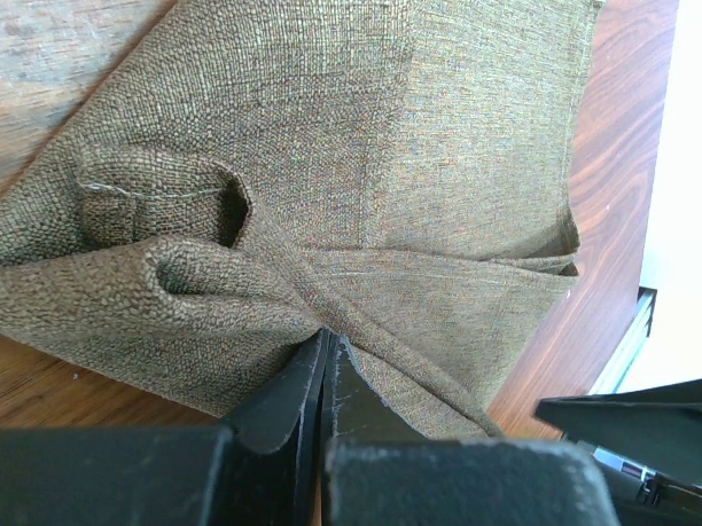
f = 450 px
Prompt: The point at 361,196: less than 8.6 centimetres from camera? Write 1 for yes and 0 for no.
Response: 0

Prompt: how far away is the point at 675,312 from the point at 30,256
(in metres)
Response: 0.700

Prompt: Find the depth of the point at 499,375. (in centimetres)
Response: 25.2

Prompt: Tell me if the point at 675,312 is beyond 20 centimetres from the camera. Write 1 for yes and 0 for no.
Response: 1

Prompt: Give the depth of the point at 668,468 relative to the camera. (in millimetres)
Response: 183

